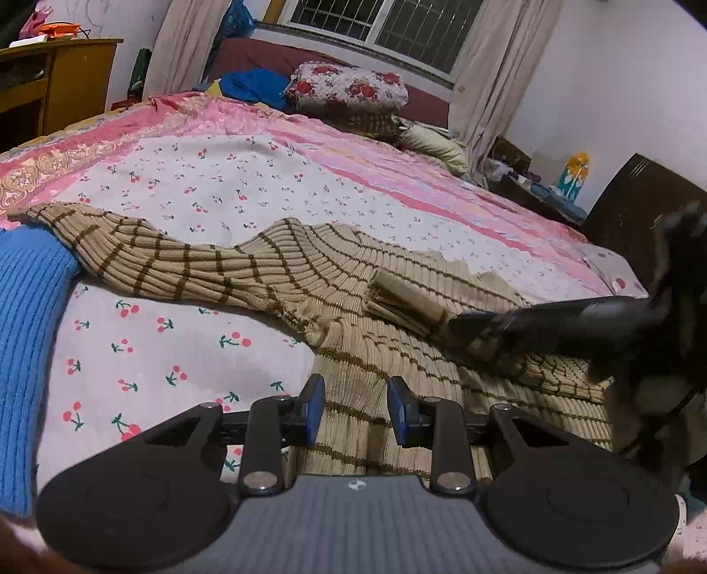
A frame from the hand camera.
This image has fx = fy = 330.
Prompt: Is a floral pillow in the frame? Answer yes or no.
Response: yes

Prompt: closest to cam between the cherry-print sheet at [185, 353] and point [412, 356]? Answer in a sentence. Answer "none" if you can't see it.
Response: It's the cherry-print sheet at [185, 353].

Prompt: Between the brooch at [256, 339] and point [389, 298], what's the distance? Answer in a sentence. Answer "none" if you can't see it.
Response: none

